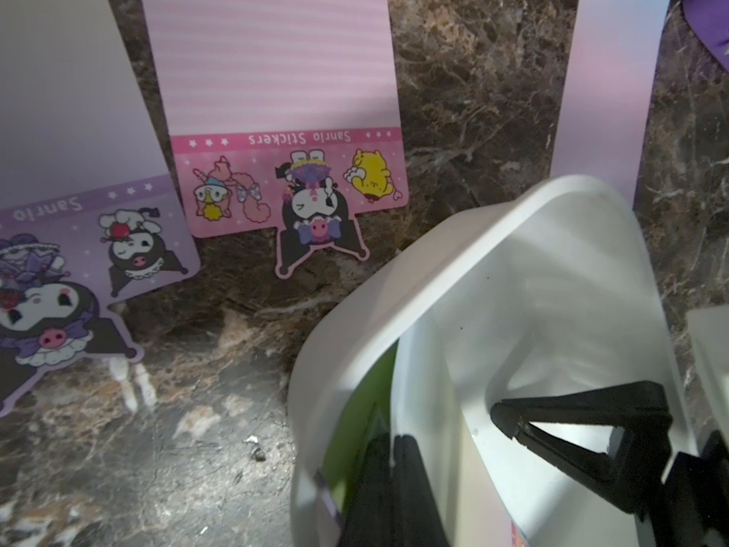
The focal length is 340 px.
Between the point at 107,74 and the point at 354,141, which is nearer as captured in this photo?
the point at 107,74

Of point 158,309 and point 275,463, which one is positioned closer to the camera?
point 158,309

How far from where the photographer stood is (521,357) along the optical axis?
0.200 metres

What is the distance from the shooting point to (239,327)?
0.138 meters

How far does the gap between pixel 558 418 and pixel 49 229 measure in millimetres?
214

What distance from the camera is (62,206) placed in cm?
11.3

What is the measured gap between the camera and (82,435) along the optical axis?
122 millimetres

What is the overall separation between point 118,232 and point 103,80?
0.150ft

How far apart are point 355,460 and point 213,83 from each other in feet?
0.416

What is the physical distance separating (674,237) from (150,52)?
1.211 feet

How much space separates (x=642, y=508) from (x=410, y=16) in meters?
0.234

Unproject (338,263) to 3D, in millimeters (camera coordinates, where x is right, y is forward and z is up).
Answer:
(-11, 152, 5)

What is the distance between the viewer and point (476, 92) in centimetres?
17.2

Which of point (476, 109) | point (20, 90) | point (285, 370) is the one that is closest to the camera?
point (20, 90)

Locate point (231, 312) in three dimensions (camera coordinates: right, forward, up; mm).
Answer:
(-51, 137, -14)

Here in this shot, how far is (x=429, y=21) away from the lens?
0.157 m

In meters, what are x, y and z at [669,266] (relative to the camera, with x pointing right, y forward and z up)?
(0.257, 0.270, 0.006)

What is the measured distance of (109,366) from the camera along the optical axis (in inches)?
4.84

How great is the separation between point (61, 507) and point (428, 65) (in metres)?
0.216

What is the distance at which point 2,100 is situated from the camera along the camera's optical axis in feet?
0.342

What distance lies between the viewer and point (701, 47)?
0.257 meters

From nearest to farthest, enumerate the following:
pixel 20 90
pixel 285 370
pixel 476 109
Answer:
pixel 20 90, pixel 285 370, pixel 476 109

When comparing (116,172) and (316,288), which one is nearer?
(116,172)
